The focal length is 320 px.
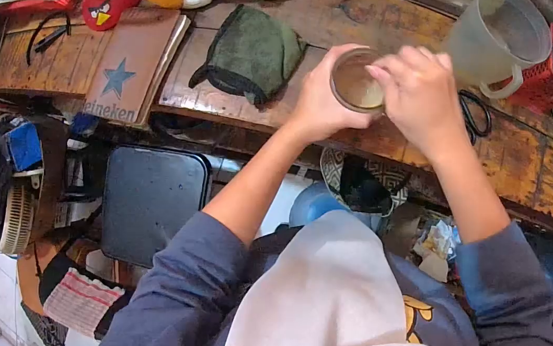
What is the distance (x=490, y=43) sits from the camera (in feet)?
1.242

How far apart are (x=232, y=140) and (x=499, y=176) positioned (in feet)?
2.299

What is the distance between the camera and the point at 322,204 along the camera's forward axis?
3.630 feet

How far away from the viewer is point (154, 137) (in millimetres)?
983

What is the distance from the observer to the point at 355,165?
0.728 metres

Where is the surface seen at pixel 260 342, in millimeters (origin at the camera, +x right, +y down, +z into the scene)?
(-14, 110, 192)

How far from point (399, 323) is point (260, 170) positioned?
0.719ft

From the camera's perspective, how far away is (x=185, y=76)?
19.77 inches

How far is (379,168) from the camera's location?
28.26 inches

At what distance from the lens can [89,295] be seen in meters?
0.710

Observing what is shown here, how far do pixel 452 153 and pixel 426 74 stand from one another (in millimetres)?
76

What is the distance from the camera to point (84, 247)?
0.998m

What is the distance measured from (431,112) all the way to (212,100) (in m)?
0.338

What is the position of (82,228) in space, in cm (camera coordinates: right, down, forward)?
(-67.8, 15.3, 95.0)

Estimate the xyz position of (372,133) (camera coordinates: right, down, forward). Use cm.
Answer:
(14.1, -6.1, 46.6)

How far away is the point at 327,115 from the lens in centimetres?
36.4
